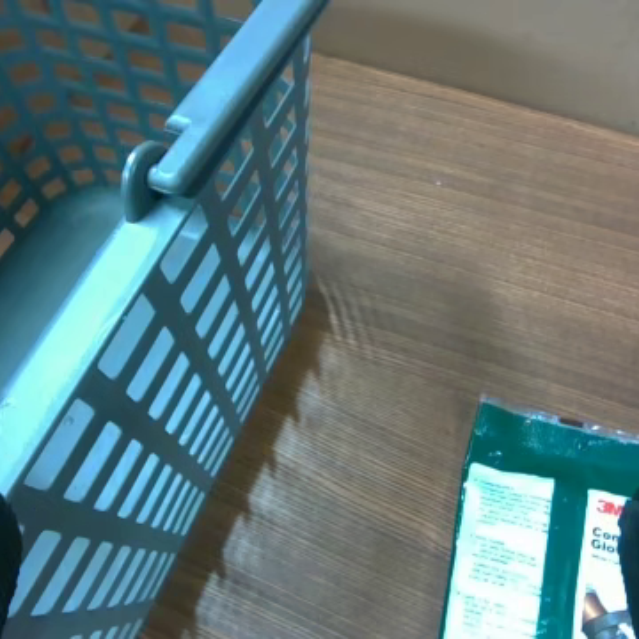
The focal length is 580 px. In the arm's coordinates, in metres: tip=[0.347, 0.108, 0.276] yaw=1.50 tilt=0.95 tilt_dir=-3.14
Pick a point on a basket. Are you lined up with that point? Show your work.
Basket: pixel (107, 410)
Spot straight below the gripper: (364, 599)
Gap right in the image ~ -0.073 m
Gap up in the image ~ 0.044 m
Image right, in the arm's axes = (cos(yaw), sin(yaw)) = (cos(1.50), sin(1.50)) = (0.071, 0.997)
Image up, in the arm's axes = (-sin(yaw), cos(yaw)) = (-0.997, 0.071)
Move = gap right * image right + gap up * image up = -0.073 * (0.071, 0.997) + 0.044 * (-0.997, 0.071) = (-0.049, -0.070) m
Goal = tip + move = (0.347, 0.108) + (-0.049, -0.070) = (0.298, 0.038) m
Length of the move = sqrt((-0.049)**2 + (-0.070)**2) = 0.085 m
Lined up (within 0.02 m)? 0.085 >= 0.02, so no
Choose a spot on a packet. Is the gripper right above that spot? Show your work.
Packet: pixel (531, 533)
Spot straight below the gripper: (364, 599)
Gap right in the image ~ 0.102 m
Gap up in the image ~ 0.036 m
Image right, in the arm's axes = (cos(yaw), sin(yaw)) = (cos(1.50), sin(1.50)) = (0.071, 0.997)
Image up, in the arm's axes = (-sin(yaw), cos(yaw)) = (-0.997, 0.071)
Move = gap right * image right + gap up * image up = 0.102 * (0.071, 0.997) + 0.036 * (-0.997, 0.071) = (-0.029, 0.104) m
Goal = tip + move = (0.347, 0.108) + (-0.029, 0.104) = (0.318, 0.212) m
Length of the move = sqrt((-0.029)**2 + 0.104**2) = 0.108 m
Lined up (within 0.02 m)? 0.108 >= 0.02, so no
